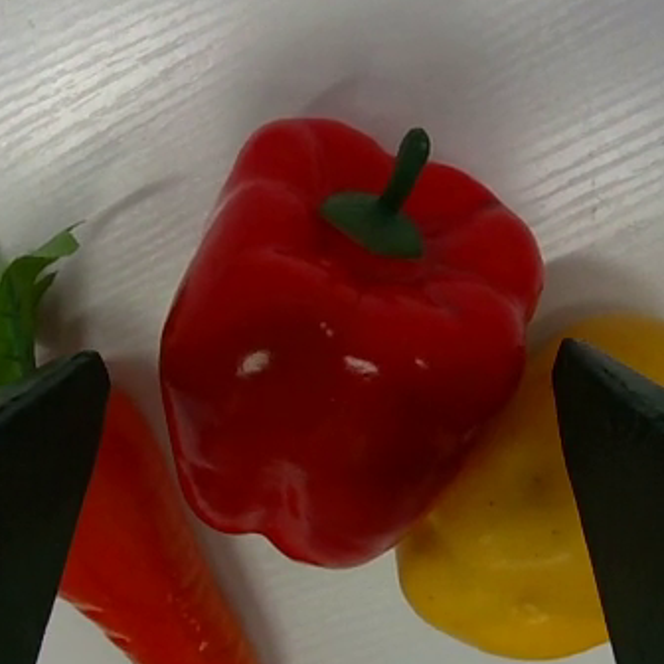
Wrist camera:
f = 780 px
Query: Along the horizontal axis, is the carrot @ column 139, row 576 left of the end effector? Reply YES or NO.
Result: YES
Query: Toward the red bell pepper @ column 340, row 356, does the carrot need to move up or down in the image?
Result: up
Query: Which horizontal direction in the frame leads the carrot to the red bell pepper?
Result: right
